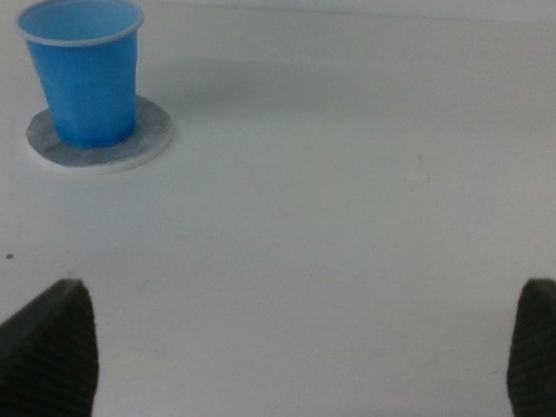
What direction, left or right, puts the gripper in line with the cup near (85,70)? Going by the photo, left.
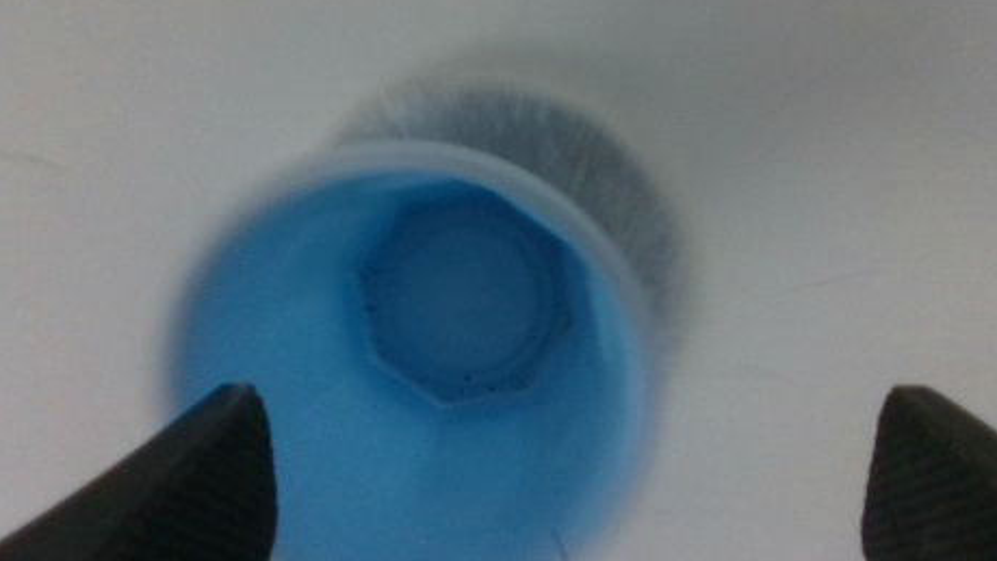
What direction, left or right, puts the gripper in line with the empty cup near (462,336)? Going by the photo, left.
